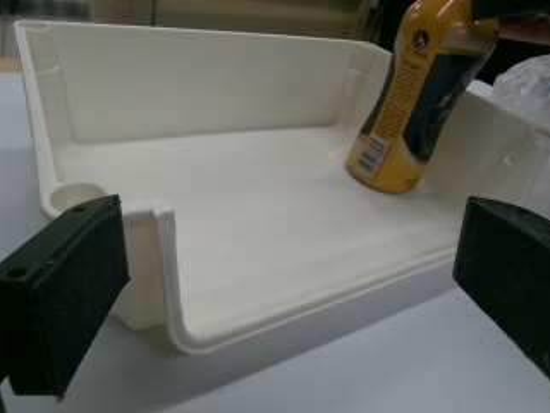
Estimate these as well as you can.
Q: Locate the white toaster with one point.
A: Not found.
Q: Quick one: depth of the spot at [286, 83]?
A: 13.2 inches.
